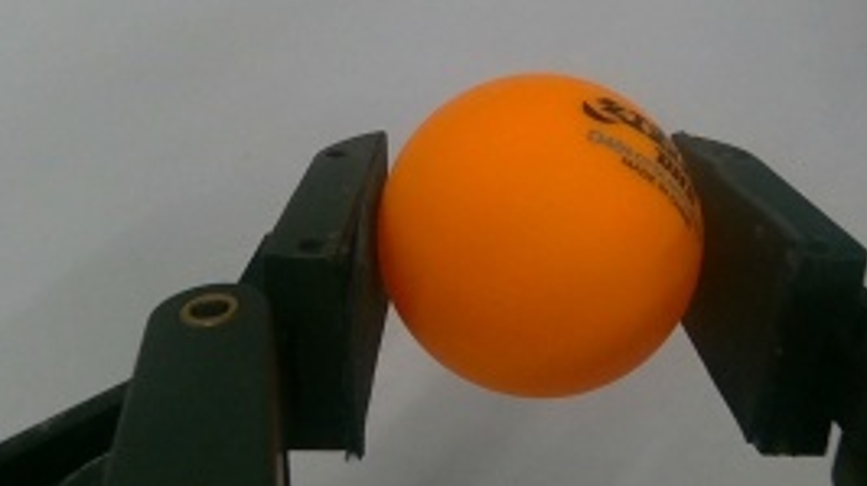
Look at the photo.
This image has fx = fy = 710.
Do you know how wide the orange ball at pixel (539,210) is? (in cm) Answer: Maybe 3.9 centimeters.
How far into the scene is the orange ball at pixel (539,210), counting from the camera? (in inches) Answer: The depth is 3.1 inches.
